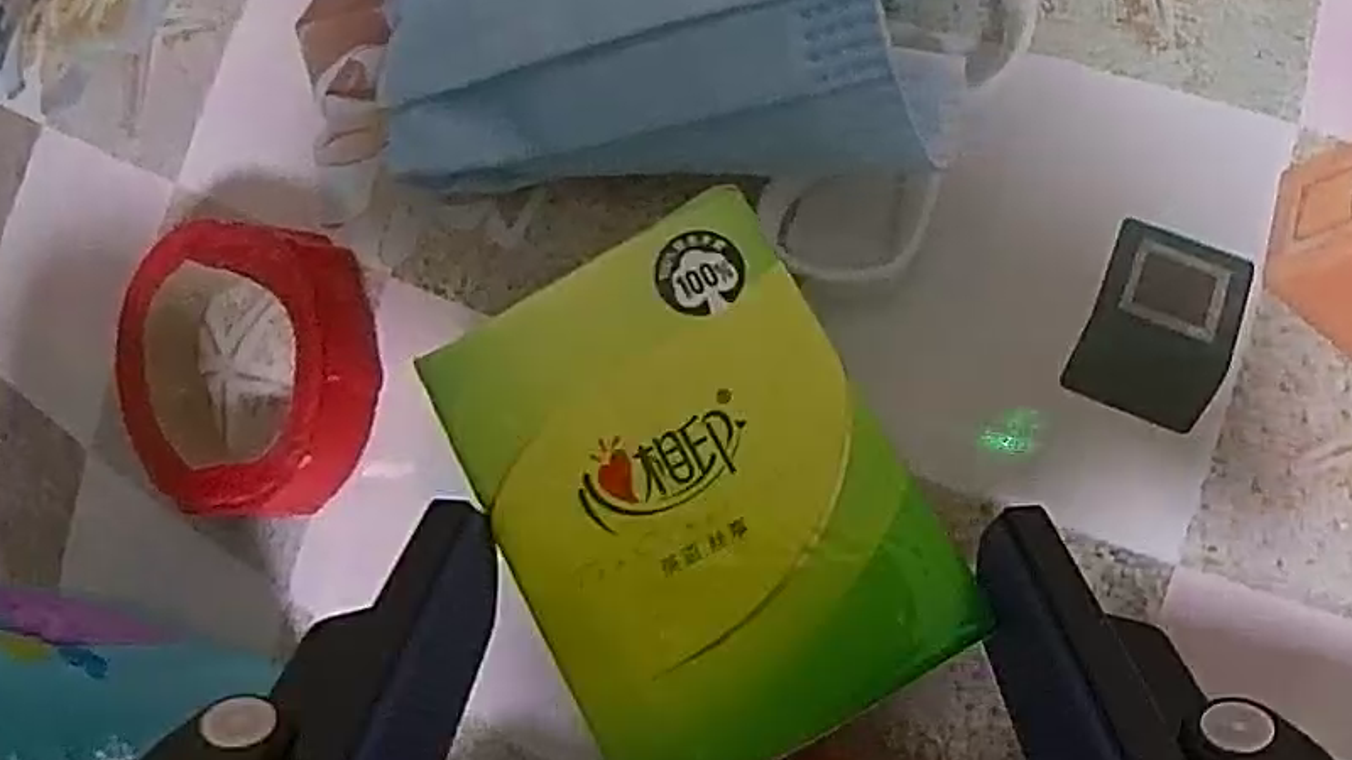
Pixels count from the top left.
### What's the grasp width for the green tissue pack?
Somewhere near 4.4cm.

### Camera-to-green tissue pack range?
11.0cm from the camera.

